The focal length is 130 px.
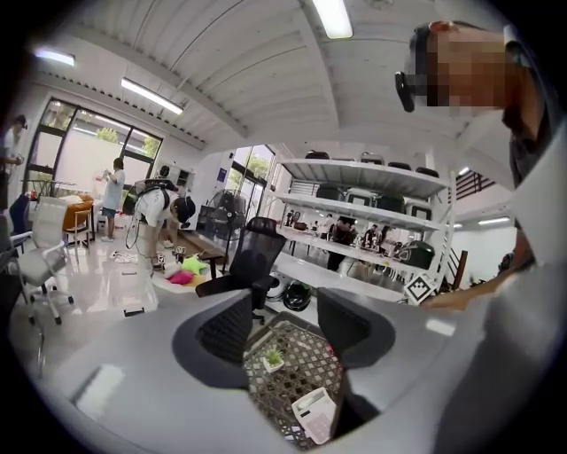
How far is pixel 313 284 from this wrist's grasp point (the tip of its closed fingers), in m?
1.239

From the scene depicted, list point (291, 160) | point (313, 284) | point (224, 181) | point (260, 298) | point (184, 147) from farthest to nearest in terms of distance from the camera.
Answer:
point (224, 181) > point (184, 147) > point (291, 160) > point (313, 284) > point (260, 298)

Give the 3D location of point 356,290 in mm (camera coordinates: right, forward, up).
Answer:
(744, 1230, -689)

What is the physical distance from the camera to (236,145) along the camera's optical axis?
9.236ft

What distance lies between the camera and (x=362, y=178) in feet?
4.552

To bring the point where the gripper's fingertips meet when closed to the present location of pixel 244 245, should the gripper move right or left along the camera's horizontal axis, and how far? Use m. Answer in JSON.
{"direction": "left", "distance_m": 0.446}

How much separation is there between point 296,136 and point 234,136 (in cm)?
167.4

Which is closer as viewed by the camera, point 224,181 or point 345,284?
point 345,284

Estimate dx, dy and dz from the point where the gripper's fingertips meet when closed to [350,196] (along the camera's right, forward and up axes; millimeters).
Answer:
(682, 1222, 364)

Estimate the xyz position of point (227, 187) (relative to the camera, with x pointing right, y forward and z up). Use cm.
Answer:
(-225.8, 476.8, 145.2)

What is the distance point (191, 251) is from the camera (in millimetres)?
2350

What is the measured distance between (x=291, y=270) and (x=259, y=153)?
6255 mm

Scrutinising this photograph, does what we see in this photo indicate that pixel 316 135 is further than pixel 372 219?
Yes

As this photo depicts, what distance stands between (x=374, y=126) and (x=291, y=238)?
80.01 inches

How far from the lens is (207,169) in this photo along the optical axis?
12.249 ft

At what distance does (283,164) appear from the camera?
162.0 centimetres

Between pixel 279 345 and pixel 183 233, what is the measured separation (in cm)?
377.6

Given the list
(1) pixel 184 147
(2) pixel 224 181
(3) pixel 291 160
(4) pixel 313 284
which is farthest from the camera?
(2) pixel 224 181

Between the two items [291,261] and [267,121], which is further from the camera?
[267,121]

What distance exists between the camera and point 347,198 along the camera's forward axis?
1345mm

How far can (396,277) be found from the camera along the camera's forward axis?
9.548 ft

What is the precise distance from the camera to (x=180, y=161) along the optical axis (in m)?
2.915

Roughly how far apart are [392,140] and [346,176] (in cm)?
104.5

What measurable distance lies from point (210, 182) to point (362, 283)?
15.588 ft

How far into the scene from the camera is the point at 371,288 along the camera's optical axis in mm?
1328

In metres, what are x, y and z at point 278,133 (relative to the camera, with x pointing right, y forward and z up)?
(-0.140, 2.217, 1.733)

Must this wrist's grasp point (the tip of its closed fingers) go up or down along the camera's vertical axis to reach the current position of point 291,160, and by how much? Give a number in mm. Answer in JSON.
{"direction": "up", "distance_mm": 795}
